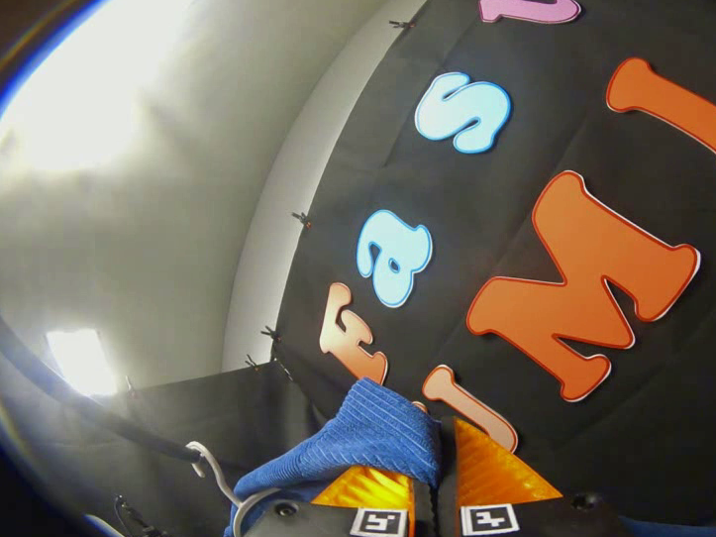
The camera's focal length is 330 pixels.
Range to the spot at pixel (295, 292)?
46.3 inches

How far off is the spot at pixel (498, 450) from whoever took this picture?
3.6 inches

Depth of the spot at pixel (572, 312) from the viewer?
17.5 inches

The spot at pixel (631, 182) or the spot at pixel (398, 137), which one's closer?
the spot at pixel (631, 182)

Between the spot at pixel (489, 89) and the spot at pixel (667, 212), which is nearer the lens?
the spot at pixel (667, 212)

